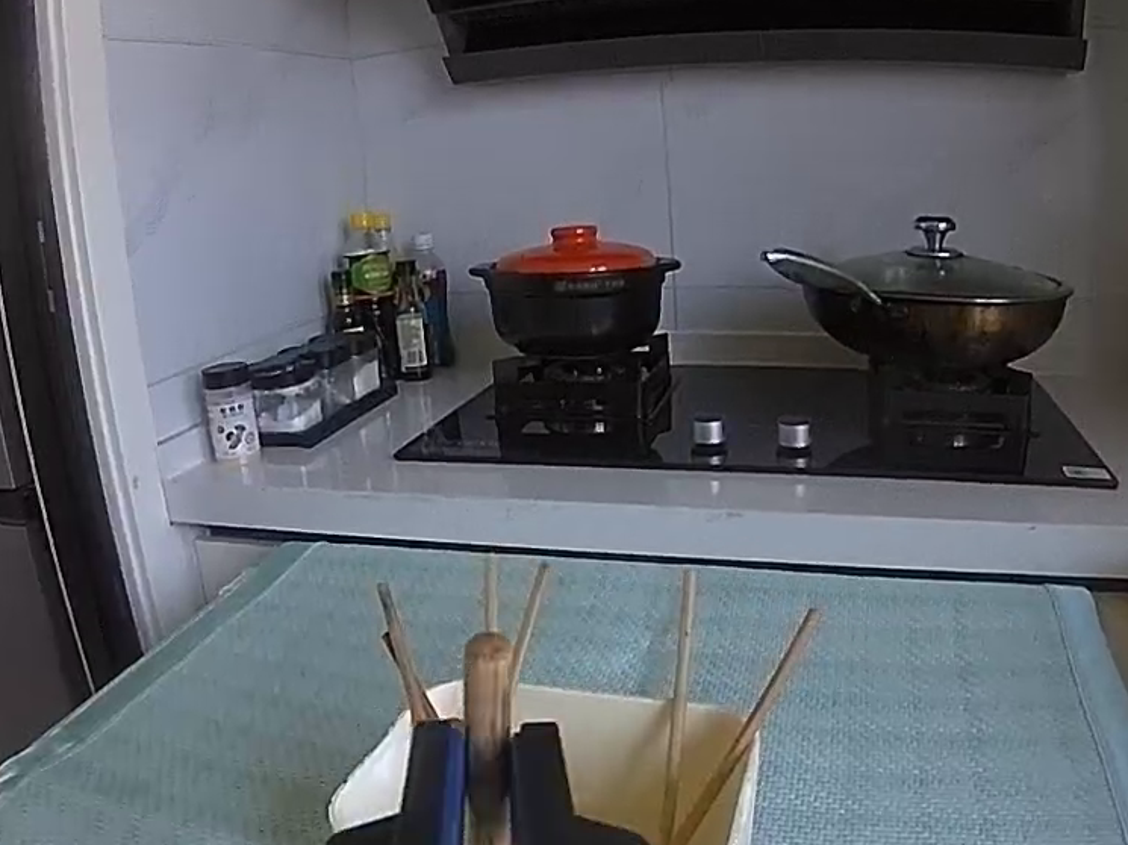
As the frame is displayed, does the red-lidded pot located at (567, 296) sit down or up from the teal cloth located at (962, 801)? Answer in JSON. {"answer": "up"}
Is the red-lidded pot located at (567, 296) wider than a width of 6 in? Answer in JSON. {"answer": true}
The teal cloth located at (962, 801) stays put; if you carried the red-lidded pot located at (567, 296) there, would you move it right or left across the image? Answer in JSON. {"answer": "right"}
The red-lidded pot located at (567, 296) doesn't move, so does the teal cloth located at (962, 801) have to travel farther from the camera or closer to the camera to get to it? Answer in JSON. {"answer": "farther"}
